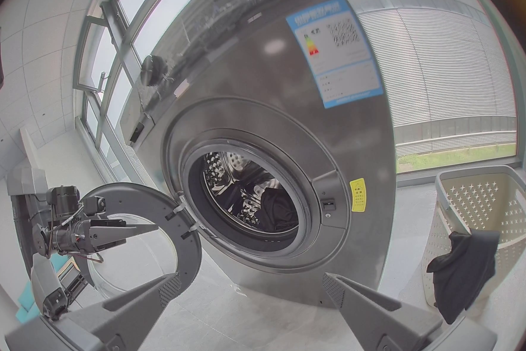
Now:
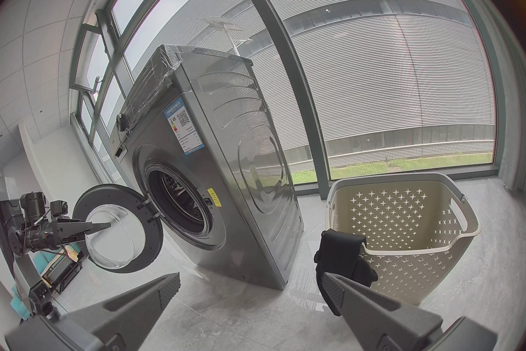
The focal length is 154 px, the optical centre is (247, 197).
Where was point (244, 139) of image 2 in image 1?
hidden
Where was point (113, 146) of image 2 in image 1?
[127, 128]
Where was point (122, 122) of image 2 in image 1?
[154, 68]
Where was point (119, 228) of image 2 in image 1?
[138, 247]
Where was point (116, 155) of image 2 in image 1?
[132, 139]
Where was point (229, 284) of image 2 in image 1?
[293, 309]
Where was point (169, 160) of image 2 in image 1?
[255, 128]
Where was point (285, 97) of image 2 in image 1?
hidden
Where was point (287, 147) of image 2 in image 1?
hidden
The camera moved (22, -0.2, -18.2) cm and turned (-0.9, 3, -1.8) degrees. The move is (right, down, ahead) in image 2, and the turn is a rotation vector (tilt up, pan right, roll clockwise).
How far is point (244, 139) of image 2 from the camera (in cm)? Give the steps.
Match in image 1: hidden, so can't triangulate
Depth by eye ≈ 39.2 cm
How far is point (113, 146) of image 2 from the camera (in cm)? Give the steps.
Match in image 1: (127, 128)
Lens distortion: too large to triangulate
Depth by eye ≈ 49.2 cm
